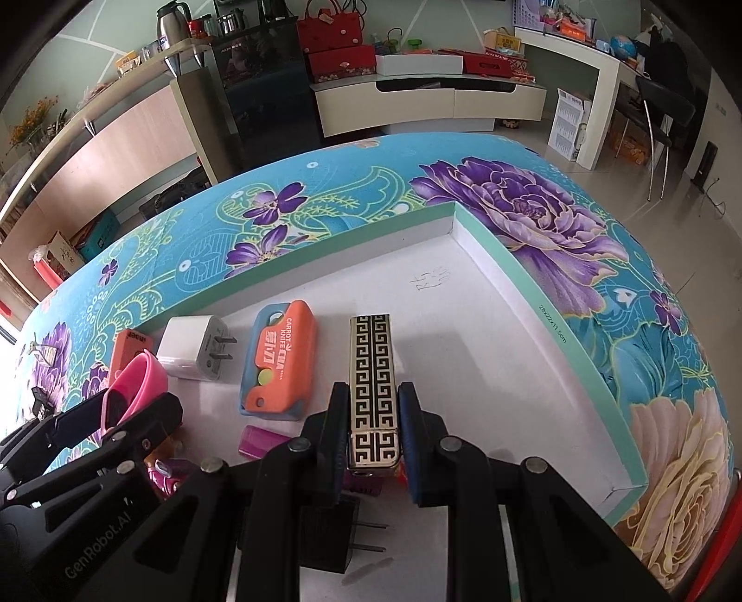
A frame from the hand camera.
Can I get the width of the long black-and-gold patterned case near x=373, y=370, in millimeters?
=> 18 millimeters
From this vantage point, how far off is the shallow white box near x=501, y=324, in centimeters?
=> 17.0 centimeters
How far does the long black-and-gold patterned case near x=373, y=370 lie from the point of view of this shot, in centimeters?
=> 12.0 centimeters
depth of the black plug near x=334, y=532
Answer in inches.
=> 3.7 inches
